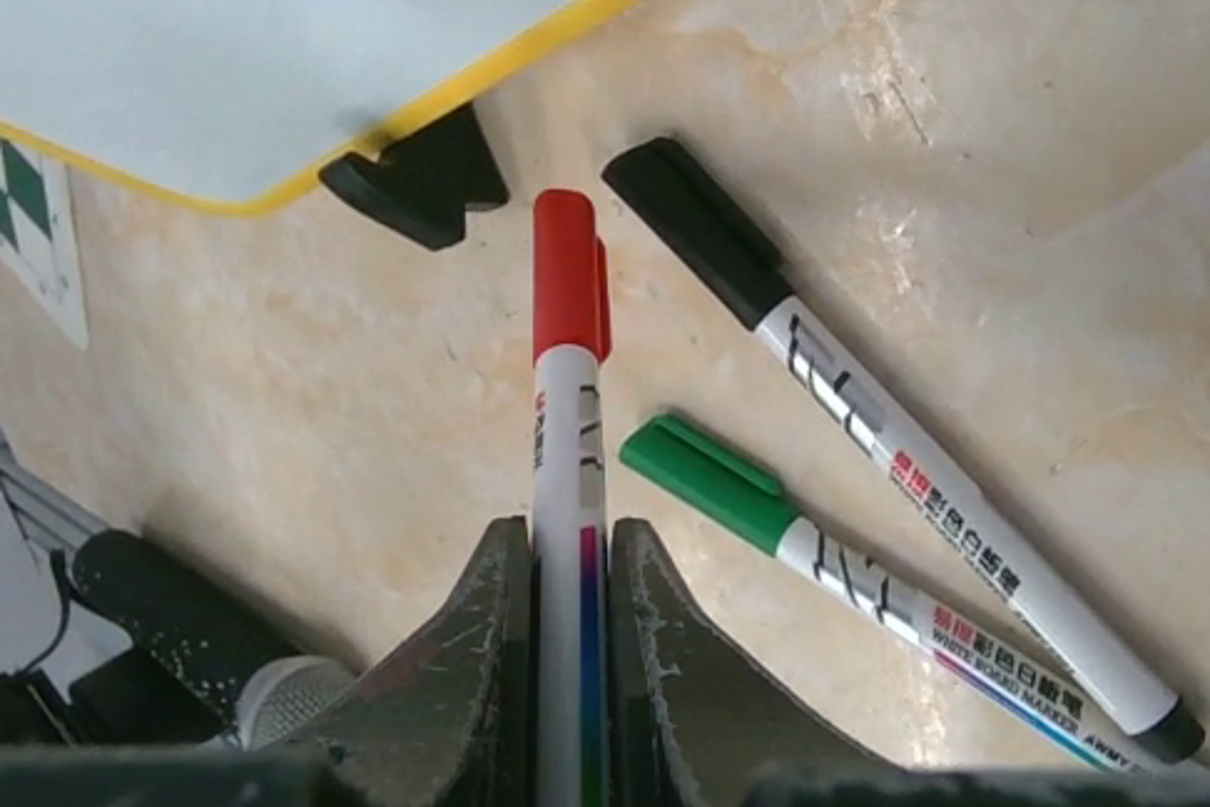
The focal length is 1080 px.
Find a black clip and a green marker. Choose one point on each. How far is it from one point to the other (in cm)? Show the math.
Black clip: at (417, 180), depth ≈ 22.3 cm
Green marker: at (852, 571), depth ≈ 20.8 cm
Offset in the image plane ≈ 11.7 cm
Depth offset = 22.3 − 20.8 = 1.5 cm
Distance = √(offset in the image plane² + depth offset²) = √(11.7² + 1.5²) = 11.8 cm
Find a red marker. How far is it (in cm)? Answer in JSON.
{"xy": [568, 322], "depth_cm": 17.6}
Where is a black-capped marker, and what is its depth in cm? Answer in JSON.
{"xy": [877, 447], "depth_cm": 18.7}
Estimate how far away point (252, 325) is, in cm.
36.1
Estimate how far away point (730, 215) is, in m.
0.20
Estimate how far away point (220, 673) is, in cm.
44.8
